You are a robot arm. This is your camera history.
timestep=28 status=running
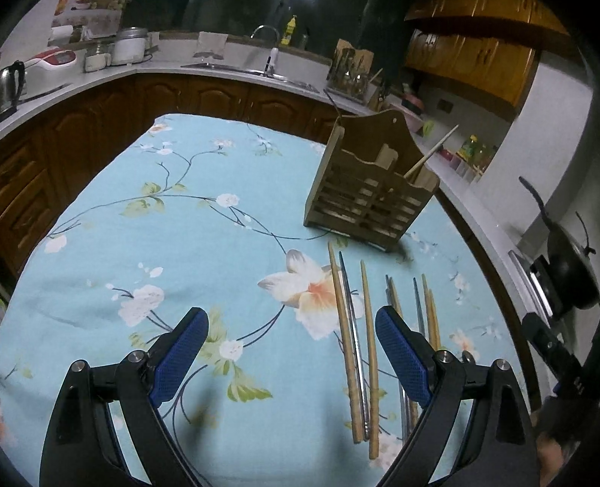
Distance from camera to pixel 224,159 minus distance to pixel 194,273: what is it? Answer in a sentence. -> The offset in depth of pixel 224,159 relative to pixel 194,273 is 168 millimetres.
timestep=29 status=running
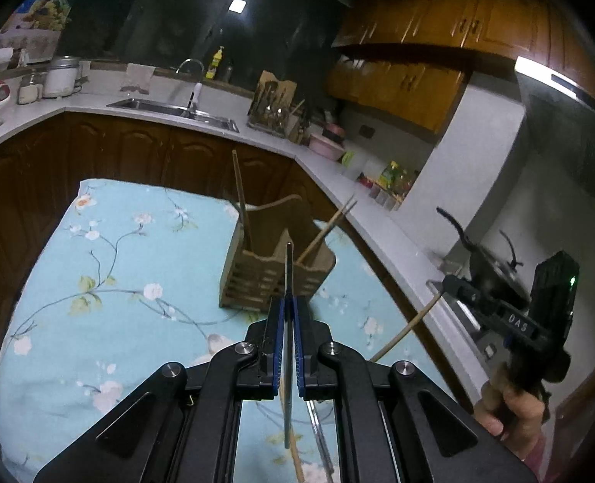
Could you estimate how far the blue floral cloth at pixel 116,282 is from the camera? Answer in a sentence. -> The blue floral cloth at pixel 116,282 is at a depth of 283 millimetres.
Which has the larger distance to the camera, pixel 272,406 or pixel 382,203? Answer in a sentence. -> Given pixel 272,406 and pixel 382,203, the farther one from the lens is pixel 382,203.
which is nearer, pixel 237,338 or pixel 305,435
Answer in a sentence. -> Between pixel 237,338 and pixel 305,435, the one that comes first in depth is pixel 305,435.
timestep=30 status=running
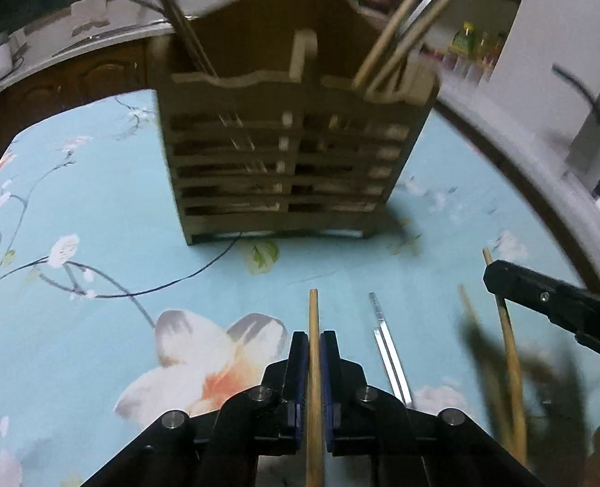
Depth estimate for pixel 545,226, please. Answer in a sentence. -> Measured from the camera, pixel 545,226 is 309 millimetres away.
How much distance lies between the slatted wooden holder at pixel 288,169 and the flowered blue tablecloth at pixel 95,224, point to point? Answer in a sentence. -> distance from the slatted wooden holder at pixel 288,169 to the flowered blue tablecloth at pixel 95,224 is roughly 165 millimetres
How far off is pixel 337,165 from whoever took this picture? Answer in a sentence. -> Along the camera's viewing axis, pixel 337,165 is 166 millimetres out.
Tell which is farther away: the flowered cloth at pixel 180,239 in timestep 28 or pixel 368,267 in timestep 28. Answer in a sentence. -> Between the flowered cloth at pixel 180,239 in timestep 28 and pixel 368,267 in timestep 28, the object deeper in the scene is pixel 368,267 in timestep 28.
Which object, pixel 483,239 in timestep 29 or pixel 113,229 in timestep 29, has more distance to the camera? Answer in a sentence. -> Of pixel 483,239 in timestep 29 and pixel 113,229 in timestep 29, the camera is farther from pixel 483,239 in timestep 29.
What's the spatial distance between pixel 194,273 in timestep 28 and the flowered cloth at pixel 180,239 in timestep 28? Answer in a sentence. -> Between pixel 194,273 in timestep 28 and the flowered cloth at pixel 180,239 in timestep 28, the distance is 48 millimetres.
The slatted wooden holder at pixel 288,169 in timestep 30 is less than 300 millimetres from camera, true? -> yes
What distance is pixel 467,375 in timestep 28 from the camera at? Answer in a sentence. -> The estimated depth of pixel 467,375 in timestep 28 from the camera is 59 millimetres.
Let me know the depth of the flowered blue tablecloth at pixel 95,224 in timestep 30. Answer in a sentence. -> Along the camera's viewing axis, the flowered blue tablecloth at pixel 95,224 in timestep 30 is 189 millimetres out.
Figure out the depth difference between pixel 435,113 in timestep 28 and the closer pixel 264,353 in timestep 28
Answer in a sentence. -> The depth of pixel 435,113 in timestep 28 exceeds that of pixel 264,353 in timestep 28 by 1166 millimetres.
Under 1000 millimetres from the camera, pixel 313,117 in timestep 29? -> no
